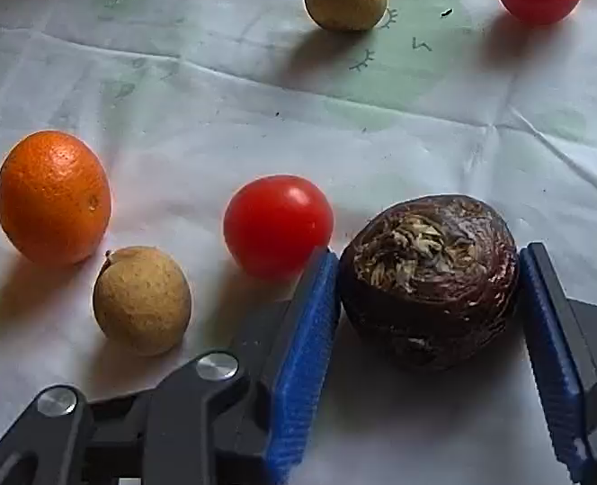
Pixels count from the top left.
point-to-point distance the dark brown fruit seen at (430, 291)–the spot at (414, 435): 3.4 cm
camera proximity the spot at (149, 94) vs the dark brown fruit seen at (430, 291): the dark brown fruit seen at (430, 291)
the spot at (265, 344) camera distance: 9.4 cm
